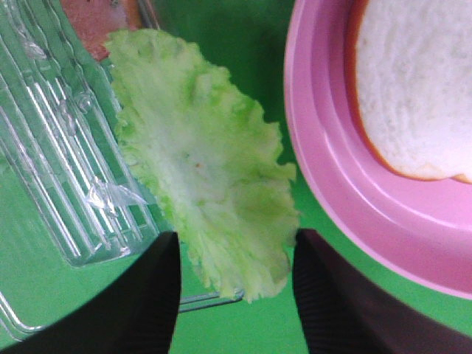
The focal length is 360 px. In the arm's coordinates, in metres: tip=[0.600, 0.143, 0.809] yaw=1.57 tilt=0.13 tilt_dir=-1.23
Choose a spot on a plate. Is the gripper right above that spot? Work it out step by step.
Plate: at (410, 224)
Spot straight below the gripper: (238, 234)
Offset right in the image ≈ 0.080 m
Offset up in the image ≈ -0.020 m (as if seen from straight overhead; perspective puts the point's pixel above the landing spot)
Image right, in the arm's axes = (cos(yaw), sin(yaw)) = (cos(1.57), sin(1.57)) = (0.001, 1.000)
Image up, in the arm's axes = (-sin(yaw), cos(yaw)) = (-1.000, 0.001)
Move = offset right * image right + offset up * image up = 0.080 * (0.001, 1.000) + (-0.020) * (-1.000, 0.001) = (0.020, 0.080) m
Goal = tip + move = (0.600, 0.143) + (0.020, 0.080) = (0.620, 0.223) m
Distance to move = sqrt(0.020^2 + 0.080^2) = 0.082 m
Lined up (within 0.02 m)? 0.082 >= 0.02, so no
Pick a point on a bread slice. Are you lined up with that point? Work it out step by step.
Bread slice: at (408, 47)
Spot straight below the gripper: (238, 234)
Offset right in the image ≈ 0.059 m
Offset up in the image ≈ 0.063 m
Image right, in the arm's axes = (cos(yaw), sin(yaw)) = (cos(1.57), sin(1.57)) = (0.001, 1.000)
Image up, in the arm's axes = (-sin(yaw), cos(yaw)) = (-1.000, 0.001)
Move = offset right * image right + offset up * image up = 0.059 * (0.001, 1.000) + 0.063 * (-1.000, 0.001) = (-0.063, 0.059) m
Goal = tip + move = (0.600, 0.143) + (-0.063, 0.059) = (0.537, 0.202) m
Distance to move = sqrt((-0.063)^2 + 0.059^2) = 0.086 m
Lined up (within 0.02 m)? 0.086 >= 0.02, so no
